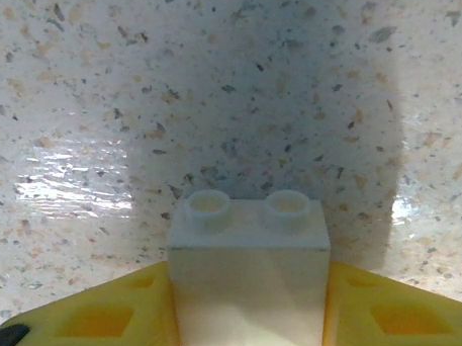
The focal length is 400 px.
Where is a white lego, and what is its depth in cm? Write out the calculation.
Pixel: (248, 260)
Edges: (172, 282), (327, 282)
Apparent span = 327 - 172 = 155 px
True span ≈ 3.1 cm
Depth = focal length · true span / apparent span = 400 · 3.1 / 155 = 8.0 cm
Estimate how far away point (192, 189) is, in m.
0.09
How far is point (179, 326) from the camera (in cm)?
8.5
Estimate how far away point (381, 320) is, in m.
0.07
